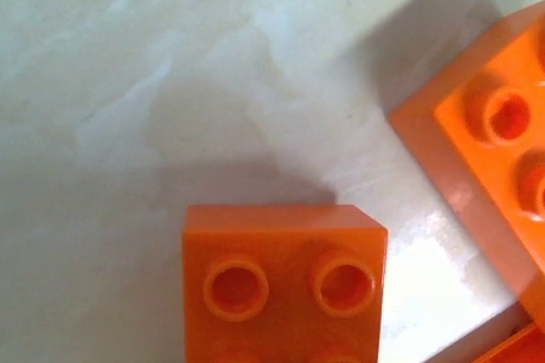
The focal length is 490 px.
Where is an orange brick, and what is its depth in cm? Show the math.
Location: (281, 280)
Edge pixels: (185, 353), (377, 353)
Span in pixels = 377 - 185 = 192 px
Real span ≈ 3.1 cm
Depth = focal length * real span / span in pixels = 490 * 3.1 / 192 = 7.9 cm
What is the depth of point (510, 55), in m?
0.078
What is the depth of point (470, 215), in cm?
9.4
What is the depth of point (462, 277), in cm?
10.6
